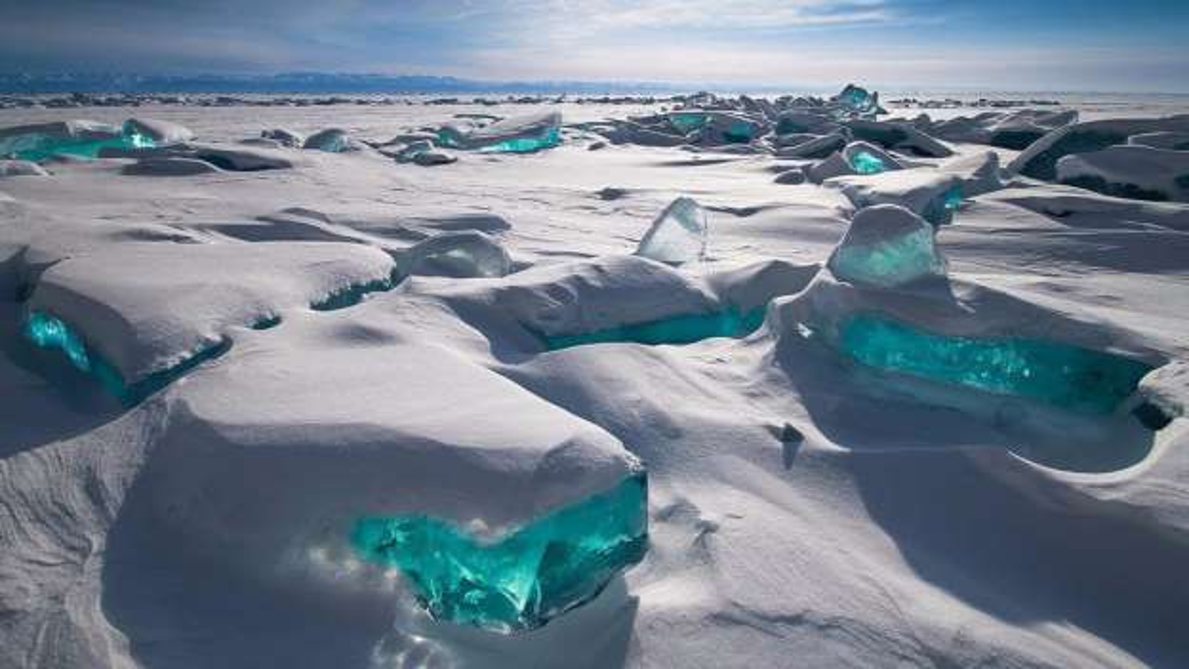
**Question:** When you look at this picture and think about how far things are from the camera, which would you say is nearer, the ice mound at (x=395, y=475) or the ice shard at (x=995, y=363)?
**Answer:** the ice mound

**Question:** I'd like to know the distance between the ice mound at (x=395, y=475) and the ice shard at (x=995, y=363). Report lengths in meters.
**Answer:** 2.110 meters

